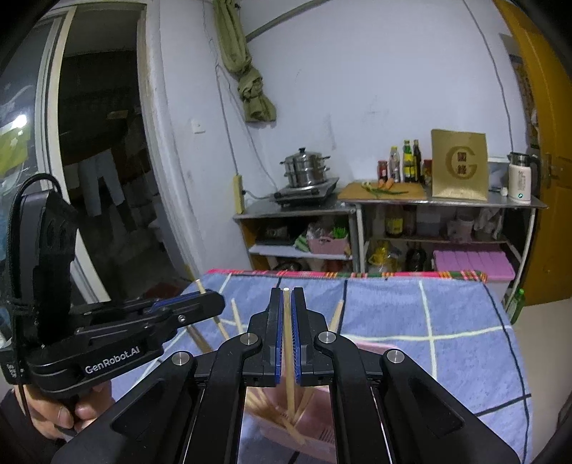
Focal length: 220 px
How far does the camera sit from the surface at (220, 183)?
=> 1.22 metres
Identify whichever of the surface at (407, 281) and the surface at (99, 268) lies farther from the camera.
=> the surface at (99, 268)
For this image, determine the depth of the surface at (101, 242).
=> 2.35 metres
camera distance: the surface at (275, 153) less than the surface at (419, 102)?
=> no
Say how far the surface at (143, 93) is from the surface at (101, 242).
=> 2.52 metres
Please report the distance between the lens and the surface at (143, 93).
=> 0.86 metres
